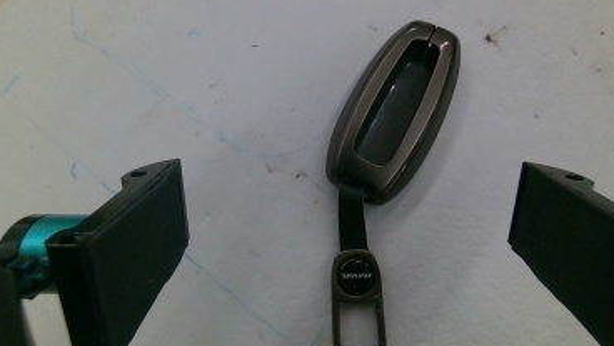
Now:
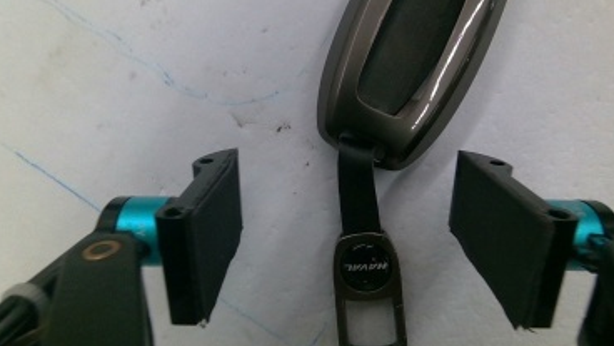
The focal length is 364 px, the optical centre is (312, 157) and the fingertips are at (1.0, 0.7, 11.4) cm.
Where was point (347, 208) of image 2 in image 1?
[344, 232]
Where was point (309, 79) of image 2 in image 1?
[321, 142]
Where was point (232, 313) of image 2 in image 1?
[250, 316]
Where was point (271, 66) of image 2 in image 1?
[295, 132]
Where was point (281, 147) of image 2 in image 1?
[298, 189]
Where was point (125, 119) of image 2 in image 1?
[187, 163]
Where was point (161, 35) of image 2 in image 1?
[220, 108]
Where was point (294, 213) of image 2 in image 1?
[304, 237]
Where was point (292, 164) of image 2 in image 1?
[306, 201]
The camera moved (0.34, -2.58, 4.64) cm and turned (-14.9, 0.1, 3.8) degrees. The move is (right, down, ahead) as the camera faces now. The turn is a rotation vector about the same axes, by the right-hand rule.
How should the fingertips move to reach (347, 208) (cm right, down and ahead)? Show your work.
In image 1: (344, 232)
Lens distortion: small
With the camera's turn undone = (344, 232) rotated by (14.9, -0.1, -3.8) degrees = (344, 134)
Shift in y = 134 - 208 = -74 px
Pixels from centre = 134 - 157 = -23 px
Depth = (focal length · move down - pixels from centre · move ahead) / shift = (364 · (-2.58) - (-23) · 4.64) / (-74) = (-939.12 - (-106.72)) / (-74) = -832.4 / (-74) = 11.2 cm
Right of the camera = (x - centre x) · depth / focal length = (347 - 312) · 11.2 / 364 = 1.1 cm
Down from the camera = (y - centre y) · depth / focal length = (208 - 157) · 11.2 / 364 = 1.6 cm
From the fingertips = (right, down, depth) - fingertips = (1.1, 1.6, 11.2) - (1.0, 0.7, 11.4) = (0.1, 0.9, -0.2) cm
Would the fingertips close on that exact spot? yes
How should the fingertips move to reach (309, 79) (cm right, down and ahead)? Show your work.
In image 1: (321, 142)
Lens distortion: small
With the camera's turn undone = (321, 142) rotated by (14.9, -0.1, -3.8) degrees = (316, 43)
Shift in y = 43 - 79 = -36 px
Pixels from centre = 43 - 157 = -114 px
Depth = (focal length · move down - pixels from centre · move ahead) / shift = (364 · (-2.58) - (-114) · 4.64) / (-36) = (-939.12 - (-528.96)) / (-36) = -410.16 / (-36) = 11.4 cm
Right of the camera = (x - centre x) · depth / focal length = (309 - 312) · 11.4 / 364 = -0.1 cm
Down from the camera = (y - centre y) · depth / focal length = (79 - 157) · 11.4 / 364 = -2.4 cm
From the fingertips = (right, down, depth) - fingertips = (-0.1, -2.4, 11.4) - (1.0, 0.7, 11.4) = (-1.1, -3.1, 0.0) cm
Would the fingertips close on that exact spot? no
